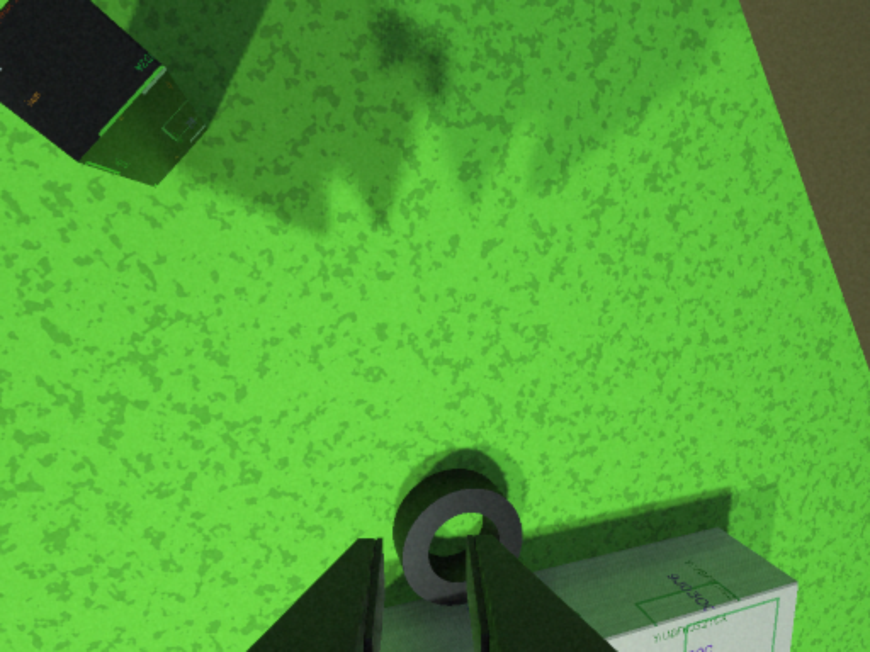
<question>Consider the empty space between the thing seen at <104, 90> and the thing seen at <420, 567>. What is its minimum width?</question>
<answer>154 millimeters.</answer>
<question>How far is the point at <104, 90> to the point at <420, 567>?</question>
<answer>193 millimeters.</answer>
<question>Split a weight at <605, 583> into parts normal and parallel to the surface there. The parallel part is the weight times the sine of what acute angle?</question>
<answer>90 degrees.</answer>
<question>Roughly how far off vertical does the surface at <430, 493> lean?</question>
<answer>1 degree.</answer>
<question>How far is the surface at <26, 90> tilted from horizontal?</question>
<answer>0 degrees.</answer>
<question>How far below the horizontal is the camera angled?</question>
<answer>70 degrees.</answer>
